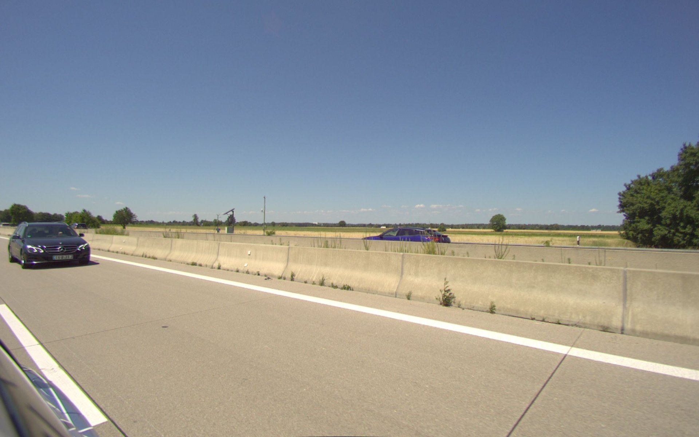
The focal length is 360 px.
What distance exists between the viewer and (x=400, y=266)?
7.19m

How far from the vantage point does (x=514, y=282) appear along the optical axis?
5761 millimetres

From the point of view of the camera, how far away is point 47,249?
14518mm

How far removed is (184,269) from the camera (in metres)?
11.5

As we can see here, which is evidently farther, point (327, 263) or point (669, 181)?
point (669, 181)

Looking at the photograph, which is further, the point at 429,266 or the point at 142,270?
the point at 142,270

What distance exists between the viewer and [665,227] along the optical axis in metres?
24.7

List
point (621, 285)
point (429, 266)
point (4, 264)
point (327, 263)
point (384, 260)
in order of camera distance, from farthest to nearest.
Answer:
point (4, 264)
point (327, 263)
point (384, 260)
point (429, 266)
point (621, 285)

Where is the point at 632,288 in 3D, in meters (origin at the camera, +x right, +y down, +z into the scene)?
(3.83, 0.92, 4.82)

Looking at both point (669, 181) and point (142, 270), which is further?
point (669, 181)

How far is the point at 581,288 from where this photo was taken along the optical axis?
515 cm

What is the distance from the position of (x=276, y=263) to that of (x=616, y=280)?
7.31 m

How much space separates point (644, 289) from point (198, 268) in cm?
1100

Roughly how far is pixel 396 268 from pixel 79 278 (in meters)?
8.78

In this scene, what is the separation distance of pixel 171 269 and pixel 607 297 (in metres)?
11.3

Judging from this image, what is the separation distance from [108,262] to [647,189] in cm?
3312

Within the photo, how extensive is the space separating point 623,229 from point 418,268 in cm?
2905

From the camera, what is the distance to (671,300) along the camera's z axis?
4540 mm

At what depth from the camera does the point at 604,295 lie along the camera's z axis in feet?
16.4

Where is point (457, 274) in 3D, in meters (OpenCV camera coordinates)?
(1.99, 0.98, 6.38)

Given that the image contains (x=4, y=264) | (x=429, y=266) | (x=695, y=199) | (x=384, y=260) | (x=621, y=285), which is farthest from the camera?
(x=695, y=199)

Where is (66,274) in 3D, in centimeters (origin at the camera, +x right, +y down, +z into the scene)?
(-813, 162, 1063)

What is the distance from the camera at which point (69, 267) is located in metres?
12.5
